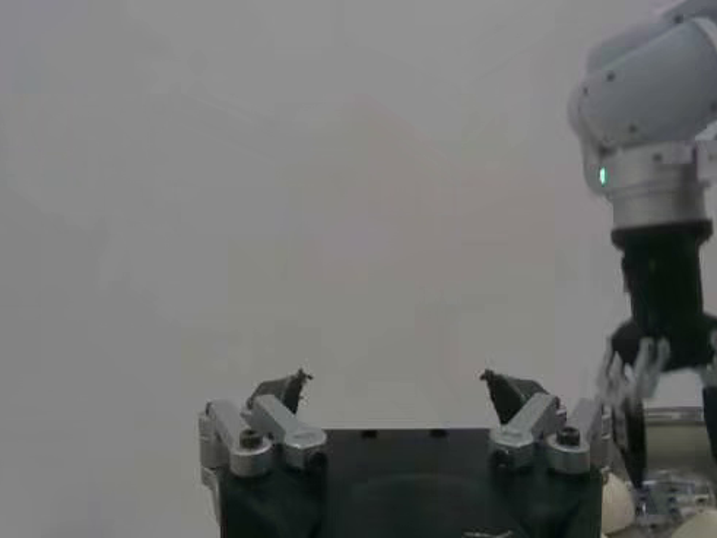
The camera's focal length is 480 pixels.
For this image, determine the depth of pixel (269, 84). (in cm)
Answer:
70.5cm
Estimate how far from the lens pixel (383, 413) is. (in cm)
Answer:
70.4cm
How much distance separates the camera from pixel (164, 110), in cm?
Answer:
70.1cm
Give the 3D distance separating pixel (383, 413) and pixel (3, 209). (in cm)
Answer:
62.0cm
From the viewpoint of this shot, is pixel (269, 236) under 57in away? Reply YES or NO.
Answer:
YES
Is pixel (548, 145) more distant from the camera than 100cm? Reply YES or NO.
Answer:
NO
